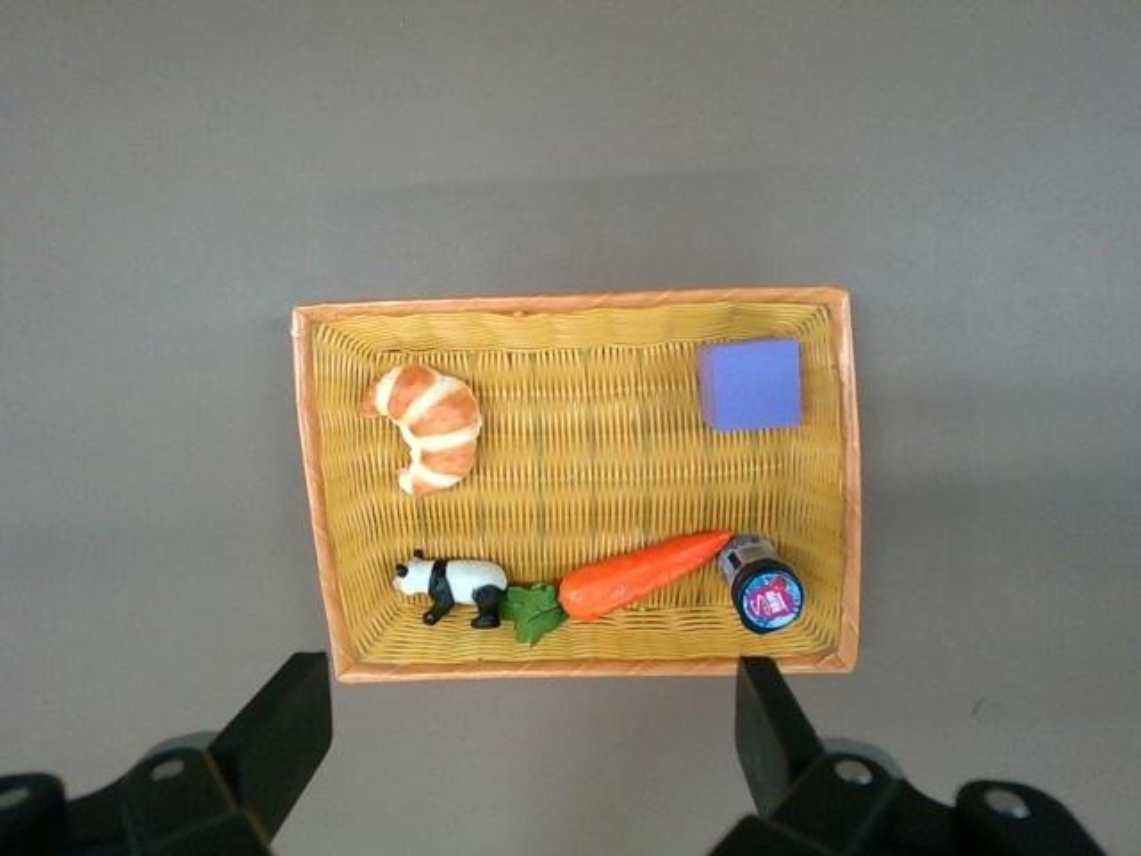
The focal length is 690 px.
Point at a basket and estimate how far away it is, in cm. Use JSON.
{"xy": [599, 462], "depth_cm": 55.8}
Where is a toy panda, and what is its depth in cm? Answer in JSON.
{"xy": [450, 580], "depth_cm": 54.3}
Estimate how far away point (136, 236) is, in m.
0.548
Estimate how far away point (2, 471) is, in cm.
57.5
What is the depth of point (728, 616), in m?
0.558
